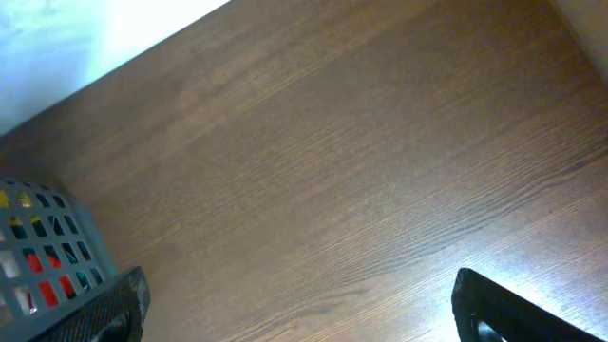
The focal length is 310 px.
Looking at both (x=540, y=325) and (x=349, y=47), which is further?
(x=349, y=47)

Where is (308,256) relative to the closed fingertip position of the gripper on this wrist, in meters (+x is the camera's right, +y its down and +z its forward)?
(0.009, 0.073, 0.288)

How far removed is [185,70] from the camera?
0.419 m

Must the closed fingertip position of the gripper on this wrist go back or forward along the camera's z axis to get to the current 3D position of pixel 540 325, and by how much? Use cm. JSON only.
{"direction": "back", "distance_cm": 3.3}

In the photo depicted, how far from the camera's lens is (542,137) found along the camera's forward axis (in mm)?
365

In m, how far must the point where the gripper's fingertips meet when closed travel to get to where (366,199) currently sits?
0.297

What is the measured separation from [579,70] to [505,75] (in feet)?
0.275

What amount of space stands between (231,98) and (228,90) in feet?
0.037

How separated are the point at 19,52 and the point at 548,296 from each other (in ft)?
2.138

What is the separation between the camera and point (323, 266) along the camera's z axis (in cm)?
38.0

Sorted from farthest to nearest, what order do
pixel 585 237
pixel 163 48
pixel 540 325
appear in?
1. pixel 163 48
2. pixel 585 237
3. pixel 540 325

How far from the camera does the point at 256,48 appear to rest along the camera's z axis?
0.411 meters

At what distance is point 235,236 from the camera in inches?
15.50

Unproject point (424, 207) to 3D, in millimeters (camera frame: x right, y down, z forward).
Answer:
(149, 46, 373)

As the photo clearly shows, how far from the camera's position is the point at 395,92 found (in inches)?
15.26

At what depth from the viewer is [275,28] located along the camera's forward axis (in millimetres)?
410

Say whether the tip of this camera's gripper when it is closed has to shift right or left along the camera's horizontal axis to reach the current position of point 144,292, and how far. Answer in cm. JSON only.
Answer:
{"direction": "left", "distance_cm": 4.9}

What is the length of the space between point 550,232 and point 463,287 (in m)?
0.364

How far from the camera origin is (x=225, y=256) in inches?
15.47

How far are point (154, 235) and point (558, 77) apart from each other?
54.3cm

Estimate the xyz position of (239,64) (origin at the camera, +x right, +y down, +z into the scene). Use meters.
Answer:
(-0.082, -0.141, 0.412)

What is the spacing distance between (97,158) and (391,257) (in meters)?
0.413

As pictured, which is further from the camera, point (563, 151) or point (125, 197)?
point (125, 197)

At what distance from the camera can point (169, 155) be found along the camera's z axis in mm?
412

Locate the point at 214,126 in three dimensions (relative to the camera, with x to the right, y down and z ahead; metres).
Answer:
(-0.115, -0.057, 0.408)

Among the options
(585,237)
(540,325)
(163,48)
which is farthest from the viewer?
(163,48)
